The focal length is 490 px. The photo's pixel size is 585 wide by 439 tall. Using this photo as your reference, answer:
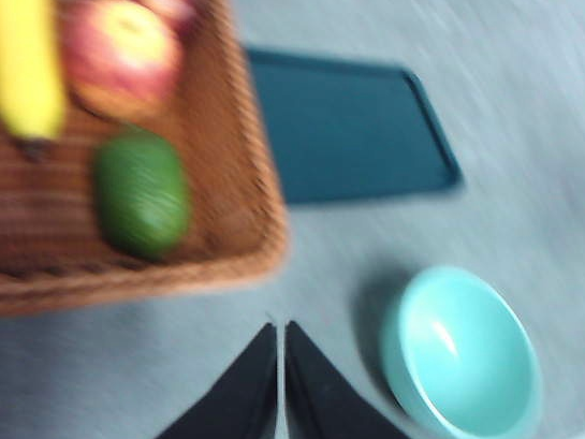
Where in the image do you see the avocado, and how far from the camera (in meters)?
(142, 193), 0.271 meters

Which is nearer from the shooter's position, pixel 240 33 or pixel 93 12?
pixel 93 12

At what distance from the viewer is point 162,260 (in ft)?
1.017

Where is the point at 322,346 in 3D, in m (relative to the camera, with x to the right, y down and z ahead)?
(0.022, 0.092, 0.353)

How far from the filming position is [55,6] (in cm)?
35.0

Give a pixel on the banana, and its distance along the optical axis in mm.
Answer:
[19,52], 284 mm

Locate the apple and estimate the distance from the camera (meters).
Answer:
[125, 52], 0.293 meters

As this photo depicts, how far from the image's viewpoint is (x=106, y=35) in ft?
0.955

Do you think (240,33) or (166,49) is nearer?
(166,49)

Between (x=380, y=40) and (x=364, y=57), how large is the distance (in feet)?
0.158

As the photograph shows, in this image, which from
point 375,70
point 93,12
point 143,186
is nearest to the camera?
point 143,186

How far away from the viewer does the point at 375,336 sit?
1.241 feet

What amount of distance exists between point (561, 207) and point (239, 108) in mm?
438

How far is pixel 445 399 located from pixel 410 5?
0.491 metres

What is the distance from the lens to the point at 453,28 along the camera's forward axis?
660mm

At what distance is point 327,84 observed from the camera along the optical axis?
0.487 meters

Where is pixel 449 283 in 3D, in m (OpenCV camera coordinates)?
(0.120, 0.049, 0.377)

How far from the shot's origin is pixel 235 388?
0.088m

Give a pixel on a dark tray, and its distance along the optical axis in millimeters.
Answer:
[349, 122], 476 millimeters

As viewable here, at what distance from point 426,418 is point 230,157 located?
0.214 metres

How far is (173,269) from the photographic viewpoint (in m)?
0.260
